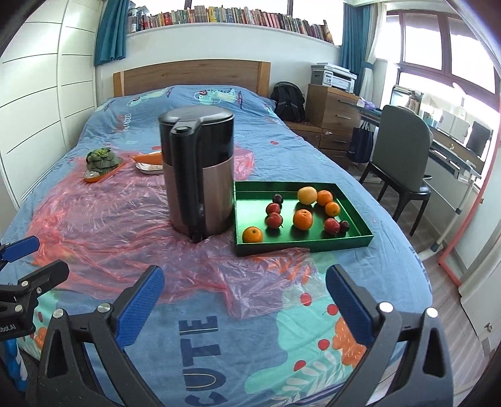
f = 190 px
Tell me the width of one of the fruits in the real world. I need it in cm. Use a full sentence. The span of one of the fruits from edge to edge is 4 cm.
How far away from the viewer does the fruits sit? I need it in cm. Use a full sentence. From the look of it, the fruits are 39 cm from the camera.
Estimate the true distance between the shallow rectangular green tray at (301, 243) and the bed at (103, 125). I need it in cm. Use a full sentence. As the crow flies, the shallow rectangular green tray to the bed is 143 cm.
